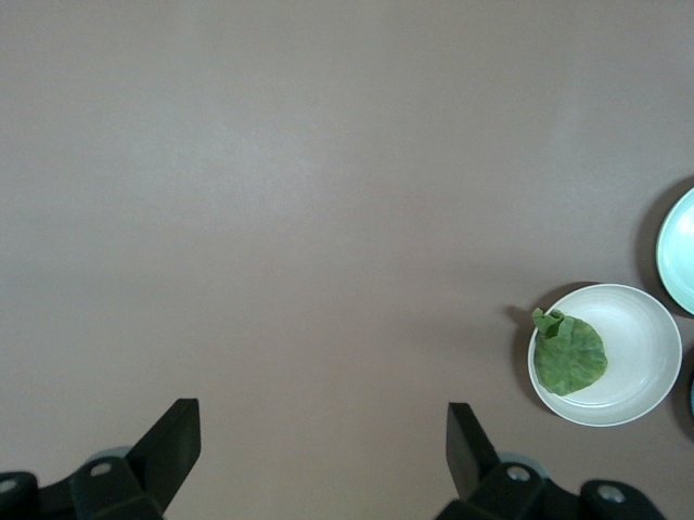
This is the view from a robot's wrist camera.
how far away is the spot at pixel (x=486, y=278) from the camera in this shot
Round it.
=> 58 cm
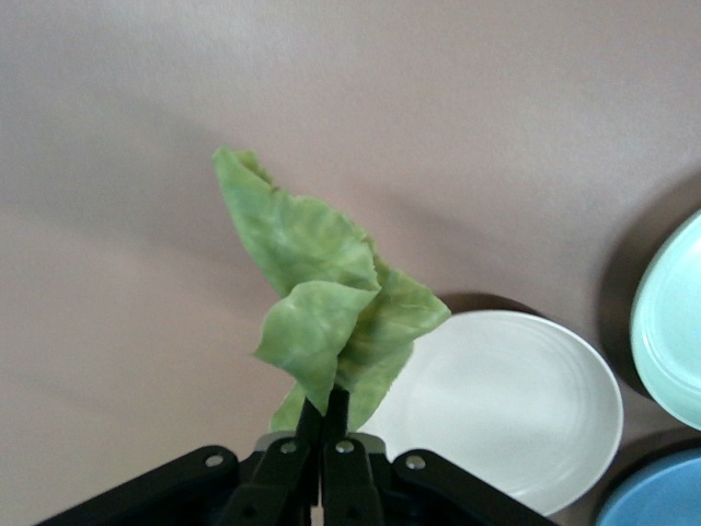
how far away is the spot at pixel (x=495, y=66) from the camera in this shot
Round it.
=> 26 cm
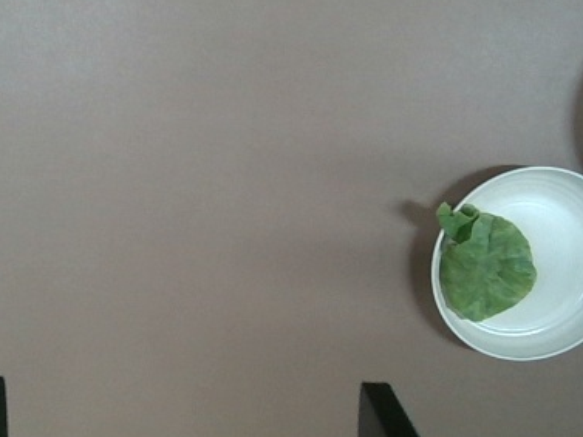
how far away is the spot at pixel (x=487, y=108) from the camera in this shot
Round it.
=> 60 cm
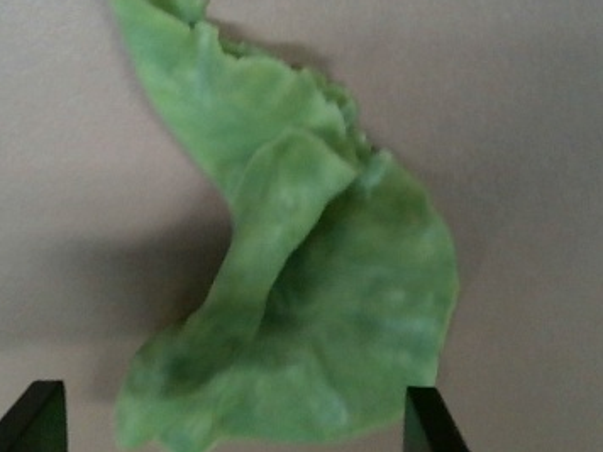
how far away is the spot at pixel (x=231, y=329) from the camera in this shot
Round it.
=> 17 cm
